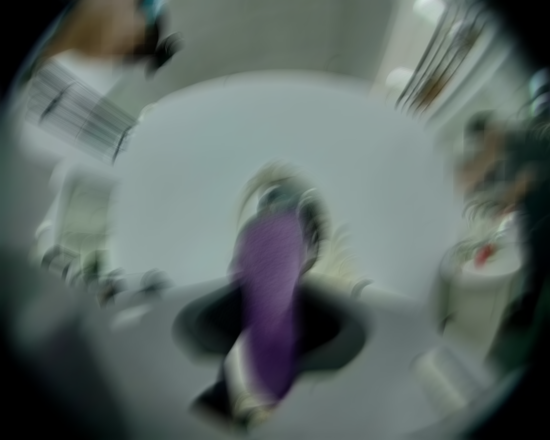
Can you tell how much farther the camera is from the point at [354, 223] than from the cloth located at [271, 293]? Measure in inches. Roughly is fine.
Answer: The point at [354, 223] sits 21 in further back.
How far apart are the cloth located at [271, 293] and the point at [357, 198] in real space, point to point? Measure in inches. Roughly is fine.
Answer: Around 29 in.
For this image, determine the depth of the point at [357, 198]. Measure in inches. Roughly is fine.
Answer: The depth is 26 in.
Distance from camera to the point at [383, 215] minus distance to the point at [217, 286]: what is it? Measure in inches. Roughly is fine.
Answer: 21 in farther.
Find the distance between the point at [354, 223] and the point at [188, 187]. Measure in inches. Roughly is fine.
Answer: 42 in
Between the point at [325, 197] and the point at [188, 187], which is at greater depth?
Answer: The point at [188, 187] is more distant.
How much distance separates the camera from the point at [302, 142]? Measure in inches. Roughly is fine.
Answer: Roughly 30 in from the viewpoint.
